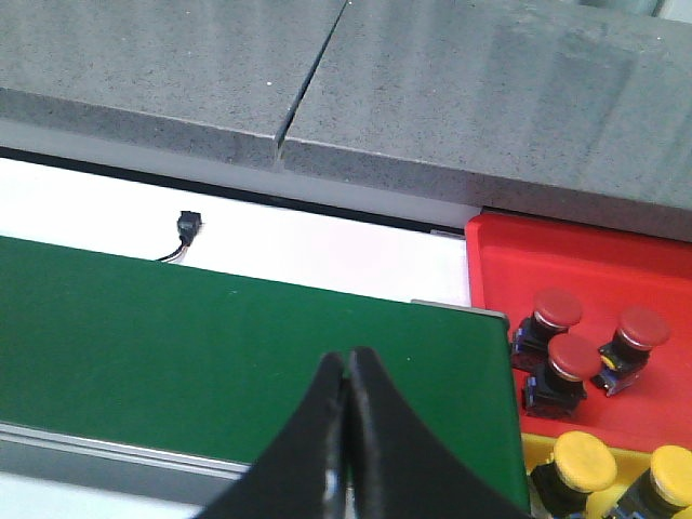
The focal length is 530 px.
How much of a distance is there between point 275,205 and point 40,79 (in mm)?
267

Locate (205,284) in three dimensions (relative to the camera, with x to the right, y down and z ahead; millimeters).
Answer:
(-109, 28, 401)

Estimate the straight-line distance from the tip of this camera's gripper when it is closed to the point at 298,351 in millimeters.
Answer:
255

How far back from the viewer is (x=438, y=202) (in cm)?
55.3

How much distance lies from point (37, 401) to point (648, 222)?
1.718ft

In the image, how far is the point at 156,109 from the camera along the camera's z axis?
52.6cm

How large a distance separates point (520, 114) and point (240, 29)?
37.0cm

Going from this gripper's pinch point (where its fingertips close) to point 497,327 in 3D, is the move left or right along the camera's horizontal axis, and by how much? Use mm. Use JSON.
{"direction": "right", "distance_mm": 111}

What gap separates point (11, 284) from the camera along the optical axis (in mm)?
383

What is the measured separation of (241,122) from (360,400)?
1.553ft

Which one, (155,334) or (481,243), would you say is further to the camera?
(481,243)

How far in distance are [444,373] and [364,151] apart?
237 mm

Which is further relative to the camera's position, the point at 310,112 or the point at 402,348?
the point at 310,112

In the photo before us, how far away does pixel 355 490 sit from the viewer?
0.093 m

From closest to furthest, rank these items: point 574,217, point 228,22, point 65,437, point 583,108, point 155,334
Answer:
point 65,437
point 155,334
point 574,217
point 583,108
point 228,22

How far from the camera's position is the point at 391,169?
0.519 m

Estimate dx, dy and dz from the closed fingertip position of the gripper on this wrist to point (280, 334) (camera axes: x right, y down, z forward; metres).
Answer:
(-0.050, 0.030, 0.258)

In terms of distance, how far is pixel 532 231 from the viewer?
54.5cm

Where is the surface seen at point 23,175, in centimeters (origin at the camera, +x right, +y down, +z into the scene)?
(-35.4, -7.8, 57.9)

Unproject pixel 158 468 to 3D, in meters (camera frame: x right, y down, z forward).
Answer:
(-0.113, 0.130, 0.316)

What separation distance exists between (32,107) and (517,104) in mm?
519

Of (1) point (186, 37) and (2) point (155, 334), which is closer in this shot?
(2) point (155, 334)

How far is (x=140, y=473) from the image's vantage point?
1.062 ft

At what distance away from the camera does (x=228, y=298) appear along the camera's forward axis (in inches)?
15.47

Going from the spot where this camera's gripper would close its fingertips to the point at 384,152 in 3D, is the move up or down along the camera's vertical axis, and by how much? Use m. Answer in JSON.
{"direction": "up", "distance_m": 0.124}

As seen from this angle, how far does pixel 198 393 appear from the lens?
13.25 inches

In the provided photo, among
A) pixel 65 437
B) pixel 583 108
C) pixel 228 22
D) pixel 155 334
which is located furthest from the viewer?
pixel 228 22
